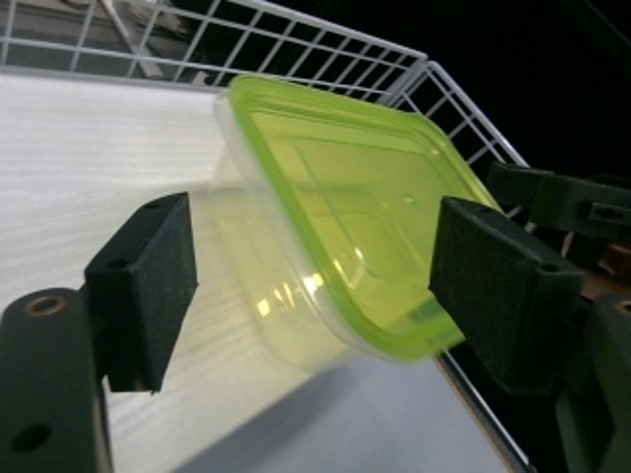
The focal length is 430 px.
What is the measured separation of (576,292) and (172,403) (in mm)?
304

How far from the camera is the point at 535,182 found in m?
0.258

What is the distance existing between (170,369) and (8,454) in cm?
30.8

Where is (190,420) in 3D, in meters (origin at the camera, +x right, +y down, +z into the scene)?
(-0.095, 0.139, 0.316)

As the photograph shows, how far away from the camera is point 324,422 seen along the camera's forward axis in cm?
39.7

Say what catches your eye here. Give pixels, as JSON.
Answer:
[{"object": "container", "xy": [342, 227]}]

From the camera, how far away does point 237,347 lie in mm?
379

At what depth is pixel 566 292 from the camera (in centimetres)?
8.1

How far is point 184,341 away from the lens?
1.144 ft

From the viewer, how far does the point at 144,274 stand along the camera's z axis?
0.256 ft

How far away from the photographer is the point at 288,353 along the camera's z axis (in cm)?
41.2

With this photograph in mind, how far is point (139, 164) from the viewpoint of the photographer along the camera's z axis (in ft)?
1.369

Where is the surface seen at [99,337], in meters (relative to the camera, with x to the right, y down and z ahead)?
(-0.039, 0.018, 0.074)

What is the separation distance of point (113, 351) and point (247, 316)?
1.097 ft

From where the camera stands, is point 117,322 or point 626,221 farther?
point 626,221

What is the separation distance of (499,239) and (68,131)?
0.410 m

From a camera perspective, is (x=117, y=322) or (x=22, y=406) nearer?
(x=22, y=406)

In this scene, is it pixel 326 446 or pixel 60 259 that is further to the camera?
pixel 326 446
